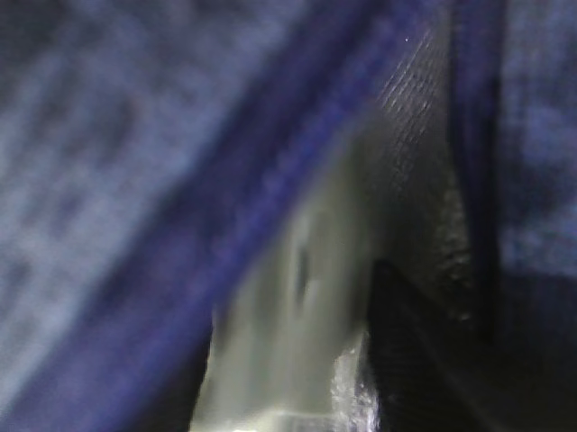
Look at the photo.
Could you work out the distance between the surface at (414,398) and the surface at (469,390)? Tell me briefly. roughly 16 mm
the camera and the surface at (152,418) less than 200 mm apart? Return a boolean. true
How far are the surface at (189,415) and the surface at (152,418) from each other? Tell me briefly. 28 mm or so.
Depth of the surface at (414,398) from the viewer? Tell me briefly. Roughly 78 mm.
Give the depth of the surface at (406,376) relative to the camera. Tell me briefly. 83 mm or so.
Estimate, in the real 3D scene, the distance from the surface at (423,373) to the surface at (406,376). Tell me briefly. Around 10 mm.
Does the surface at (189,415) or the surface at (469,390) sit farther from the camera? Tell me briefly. My answer is the surface at (189,415).
